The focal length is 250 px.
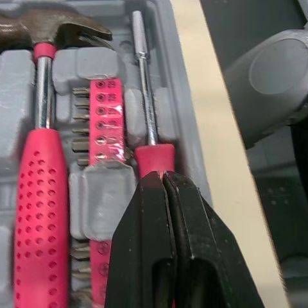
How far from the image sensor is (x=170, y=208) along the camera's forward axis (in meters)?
0.072

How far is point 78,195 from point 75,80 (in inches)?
2.37

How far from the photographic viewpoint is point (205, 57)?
163 mm

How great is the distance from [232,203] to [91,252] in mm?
75

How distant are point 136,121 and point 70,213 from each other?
0.053m

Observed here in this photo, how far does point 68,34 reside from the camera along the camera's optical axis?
0.141 meters

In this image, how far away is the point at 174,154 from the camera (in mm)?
116

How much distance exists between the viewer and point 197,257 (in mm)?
57

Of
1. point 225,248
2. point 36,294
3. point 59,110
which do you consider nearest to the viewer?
point 225,248

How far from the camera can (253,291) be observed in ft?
0.176

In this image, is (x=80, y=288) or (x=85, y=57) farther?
(x=85, y=57)

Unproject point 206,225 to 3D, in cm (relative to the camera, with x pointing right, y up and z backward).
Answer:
(1.3, -1.8, -6.5)

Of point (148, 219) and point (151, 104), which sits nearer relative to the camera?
point (148, 219)

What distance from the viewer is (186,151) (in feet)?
0.386

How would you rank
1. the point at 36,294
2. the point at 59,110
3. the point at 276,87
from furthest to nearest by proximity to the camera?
the point at 276,87 > the point at 59,110 > the point at 36,294

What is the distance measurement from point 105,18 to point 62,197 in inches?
4.38

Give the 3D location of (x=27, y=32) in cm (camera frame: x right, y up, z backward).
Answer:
(-7.0, 6.8, -13.5)

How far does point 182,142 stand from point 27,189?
72 millimetres

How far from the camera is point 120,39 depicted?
15.2cm

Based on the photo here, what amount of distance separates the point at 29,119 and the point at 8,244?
0.190 feet

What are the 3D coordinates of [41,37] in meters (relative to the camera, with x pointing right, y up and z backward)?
(-0.061, 0.063, -0.133)

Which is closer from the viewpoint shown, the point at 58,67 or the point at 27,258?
the point at 27,258

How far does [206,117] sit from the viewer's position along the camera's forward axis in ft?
0.486
